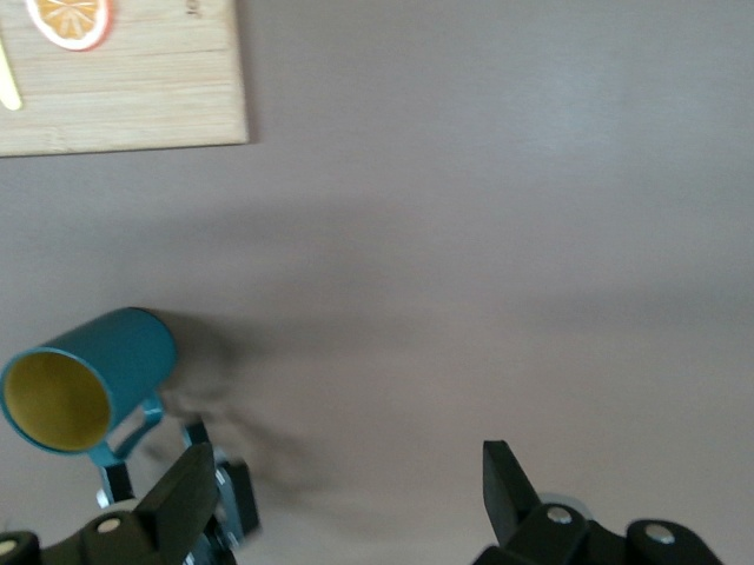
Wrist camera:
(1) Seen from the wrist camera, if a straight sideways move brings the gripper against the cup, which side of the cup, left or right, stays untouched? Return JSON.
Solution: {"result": "left"}
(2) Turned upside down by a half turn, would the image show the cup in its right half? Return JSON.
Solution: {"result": "yes"}
